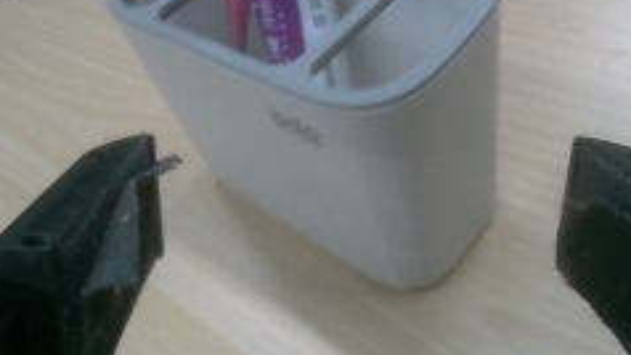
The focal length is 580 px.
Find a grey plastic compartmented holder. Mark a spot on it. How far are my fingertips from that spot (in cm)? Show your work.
Where the fingertips would meet: pixel (351, 174), depth ~ 11.2 cm
Grey plastic compartmented holder: pixel (330, 96), depth ~ 15.7 cm
Ahead = object depth - fingertip depth = 15.7 - 11.2 = 4.5 cm
Right of the fingertips ~ -0.2 cm
Down from the fingertips ~ -1.8 cm
Total distance = sqrt(ahead**2 + right**2 + down**2) = sqrt(4.5**2 + (-0.2)**2 + (-1.8)**2) = 4.9 cm
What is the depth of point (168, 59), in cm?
21.3
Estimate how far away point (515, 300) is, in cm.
22.3
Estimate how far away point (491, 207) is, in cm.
24.4
